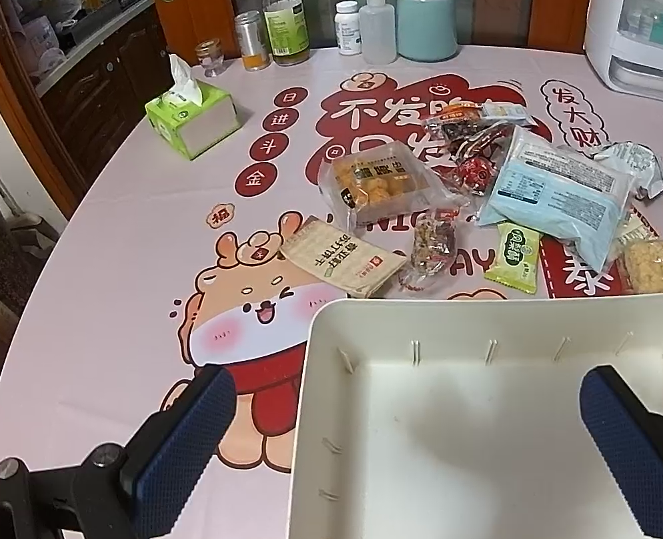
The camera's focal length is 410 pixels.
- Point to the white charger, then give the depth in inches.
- White charger not visible
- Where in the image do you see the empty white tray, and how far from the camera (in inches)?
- (513,317), 10.3 in
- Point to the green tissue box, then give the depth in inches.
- (191,119), 20.3 in
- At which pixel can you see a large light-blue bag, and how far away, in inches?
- (560,194), 13.6 in
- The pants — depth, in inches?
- Pants not found
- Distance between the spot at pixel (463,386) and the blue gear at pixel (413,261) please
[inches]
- No blue gear visible
